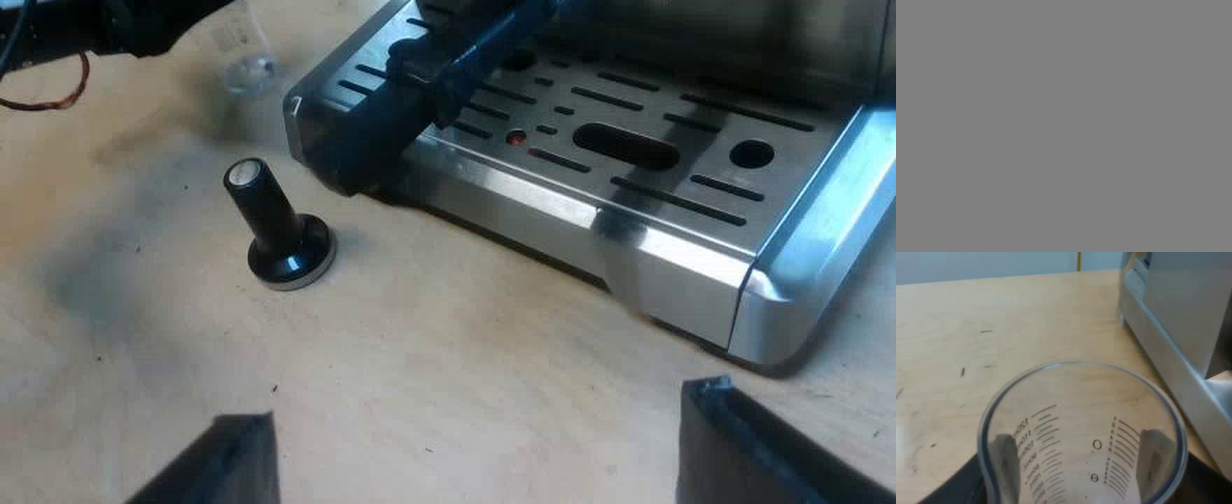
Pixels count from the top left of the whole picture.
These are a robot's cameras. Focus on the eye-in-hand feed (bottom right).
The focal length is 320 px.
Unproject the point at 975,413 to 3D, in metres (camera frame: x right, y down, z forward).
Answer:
(-0.072, 0.022, 0.251)

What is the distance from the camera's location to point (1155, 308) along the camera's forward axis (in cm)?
26.6

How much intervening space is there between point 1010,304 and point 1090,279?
12.7 cm

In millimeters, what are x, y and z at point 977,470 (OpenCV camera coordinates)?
(-25, 24, 90)

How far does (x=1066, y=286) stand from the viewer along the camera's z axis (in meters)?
0.432

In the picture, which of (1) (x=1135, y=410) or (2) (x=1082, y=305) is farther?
(2) (x=1082, y=305)

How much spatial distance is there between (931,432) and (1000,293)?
237mm

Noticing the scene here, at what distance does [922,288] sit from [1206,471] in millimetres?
440

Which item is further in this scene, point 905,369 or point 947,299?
point 947,299

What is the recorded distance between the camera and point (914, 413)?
0.252 metres

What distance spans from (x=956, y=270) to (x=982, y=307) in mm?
575

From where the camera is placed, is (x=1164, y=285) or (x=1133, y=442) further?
(x=1164, y=285)

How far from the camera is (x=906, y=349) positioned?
319mm

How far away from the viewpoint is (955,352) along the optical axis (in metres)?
0.313

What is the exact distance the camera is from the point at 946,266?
2.849 ft

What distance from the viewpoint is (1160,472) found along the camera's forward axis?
0.094 meters

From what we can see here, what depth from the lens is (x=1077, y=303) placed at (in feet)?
1.288
